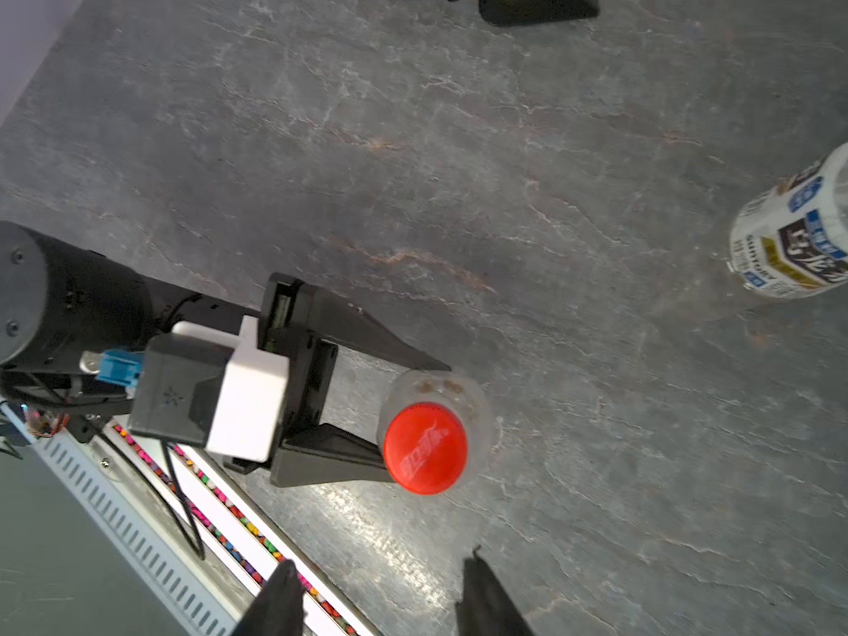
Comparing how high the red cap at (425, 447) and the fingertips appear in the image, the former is higher.
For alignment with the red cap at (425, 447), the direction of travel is right.
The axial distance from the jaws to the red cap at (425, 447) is 0.049 m.
